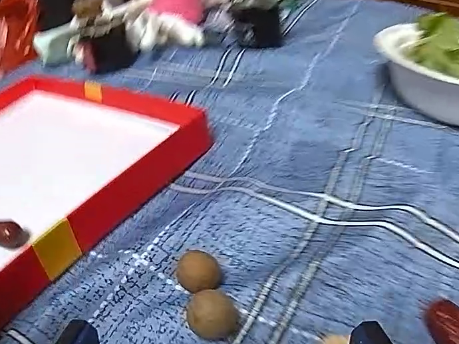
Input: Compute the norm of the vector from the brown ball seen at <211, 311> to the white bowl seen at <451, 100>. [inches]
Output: 9.5 in.
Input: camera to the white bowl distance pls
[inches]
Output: 10.6 in.
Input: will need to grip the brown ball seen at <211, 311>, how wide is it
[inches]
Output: 0.9 in.
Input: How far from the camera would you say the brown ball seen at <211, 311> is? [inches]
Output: 6.9 in.
